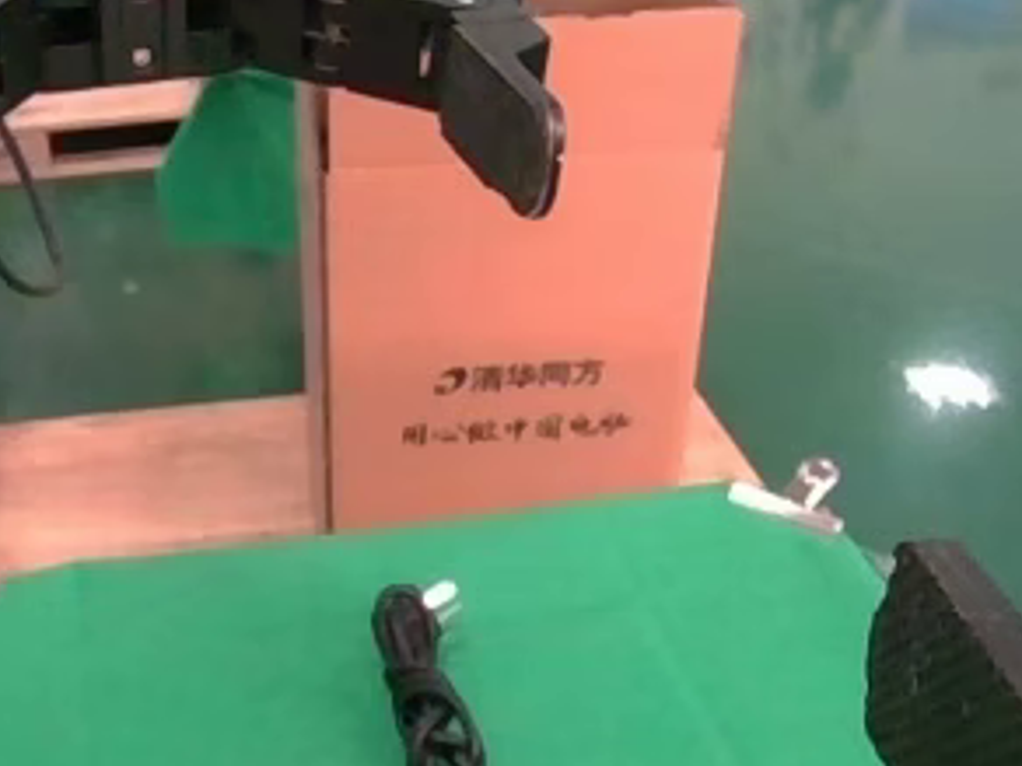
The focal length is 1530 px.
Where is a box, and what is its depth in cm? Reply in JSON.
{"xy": [498, 323], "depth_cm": 170.4}
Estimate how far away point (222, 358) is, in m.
2.81
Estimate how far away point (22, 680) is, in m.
0.89
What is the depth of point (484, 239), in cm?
164.6
